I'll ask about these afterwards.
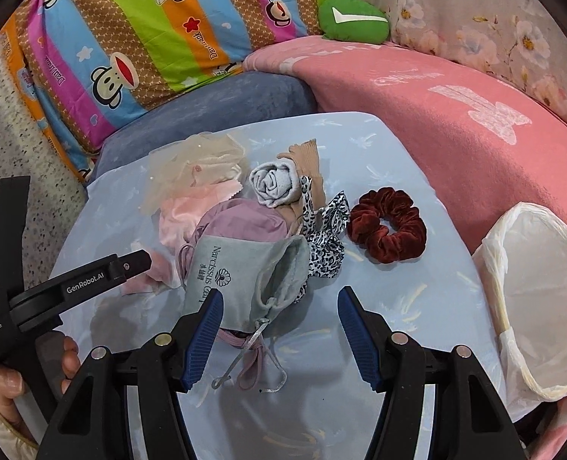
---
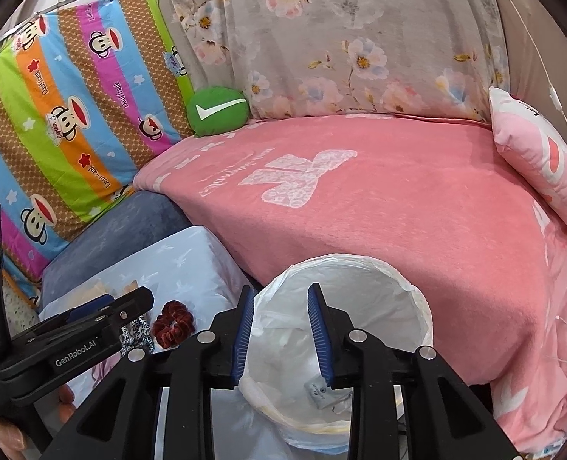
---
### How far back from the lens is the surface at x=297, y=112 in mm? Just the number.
1035

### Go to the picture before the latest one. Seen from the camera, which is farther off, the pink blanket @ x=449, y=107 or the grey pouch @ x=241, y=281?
pink blanket

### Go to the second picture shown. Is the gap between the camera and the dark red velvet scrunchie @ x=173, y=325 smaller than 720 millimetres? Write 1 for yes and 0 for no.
1

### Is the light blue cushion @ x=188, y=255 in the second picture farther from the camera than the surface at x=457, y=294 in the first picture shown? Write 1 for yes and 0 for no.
1

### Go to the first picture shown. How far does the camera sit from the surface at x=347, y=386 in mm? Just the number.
139

